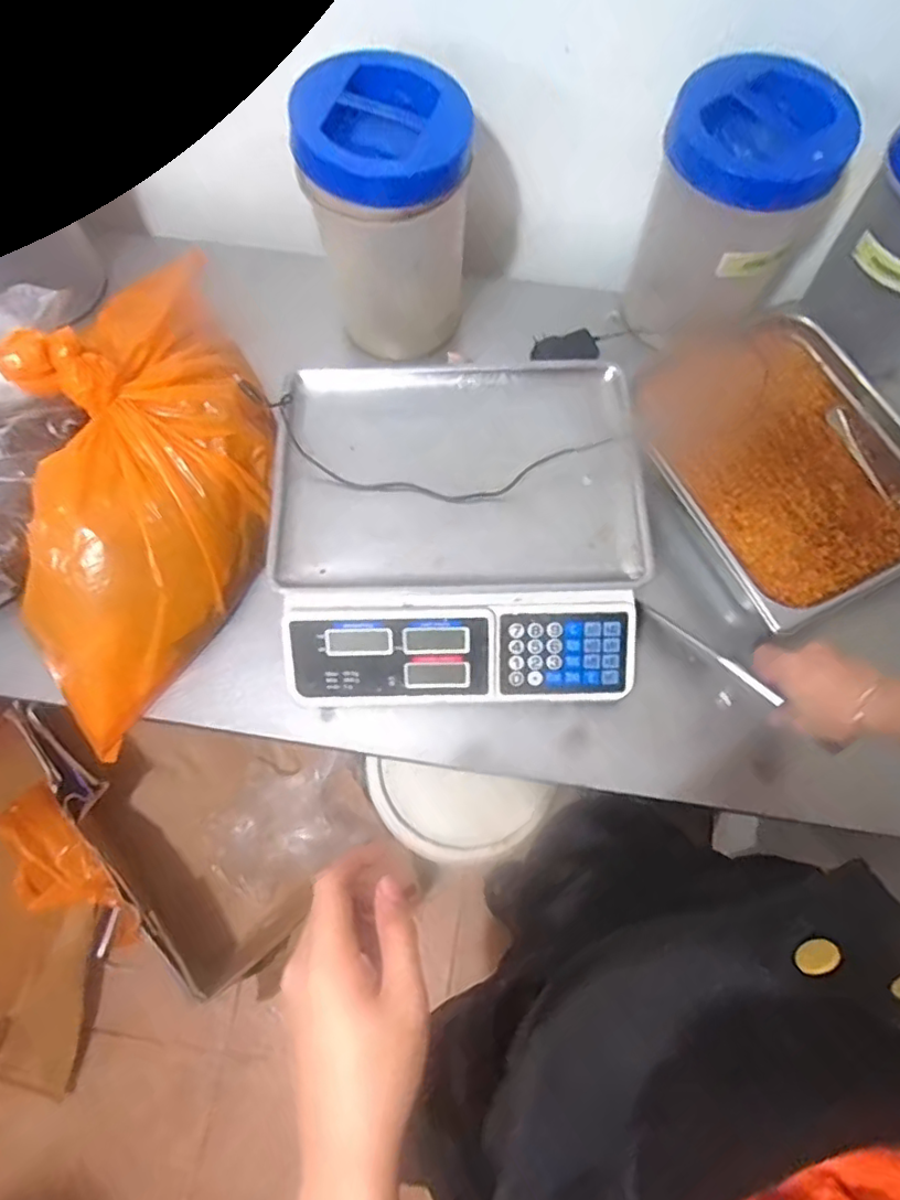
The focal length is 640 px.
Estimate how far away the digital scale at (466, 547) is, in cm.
62.5
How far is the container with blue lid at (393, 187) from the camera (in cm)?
66.9
